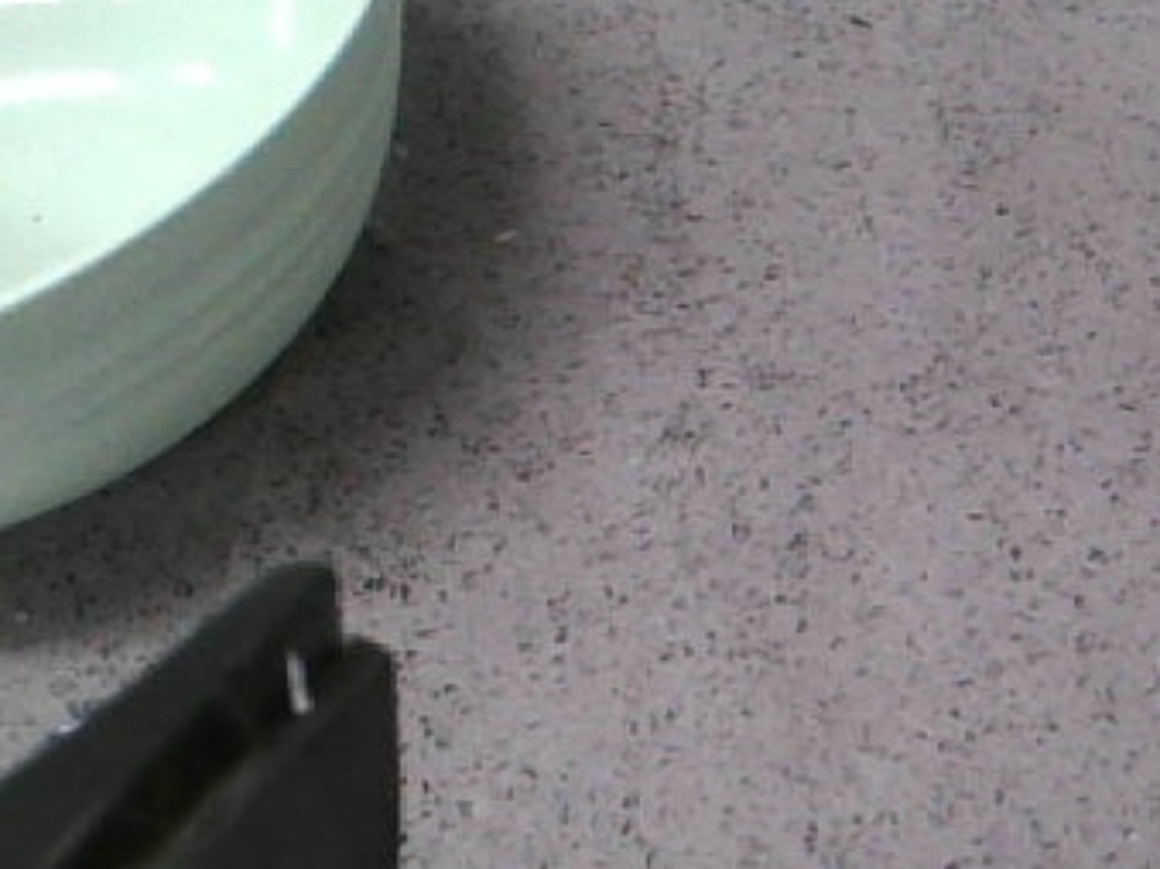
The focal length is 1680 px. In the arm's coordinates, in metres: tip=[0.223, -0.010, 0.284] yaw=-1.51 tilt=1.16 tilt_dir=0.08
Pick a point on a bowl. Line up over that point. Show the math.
Bowl: pixel (25, 80)
Spot straight below the gripper: below the picture
Error right in the picture ≈ -0.198 m
Error up in the picture ≈ 0.241 m
Picture right, in the arm's axes = (cos(yaw), sin(yaw)) = (cos(-1.51), sin(-1.51)) = (0.061, -0.998)
Picture up, in the arm's axes = (-sin(yaw), cos(yaw)) = (0.998, 0.061)
Move = error right × picture right + error up × picture up = -0.198 × (0.061, -0.998) + 0.241 × (0.998, 0.061) = (0.228, 0.212) m
New position = tip + move = (0.223, -0.010) + (0.228, 0.212) = (0.451, 0.202) m
Distance to move = √(0.228² + 0.212²) = 0.311 m
Lined up before the move (within 0.02 m)? 0.311 ≥ 0.02, so no
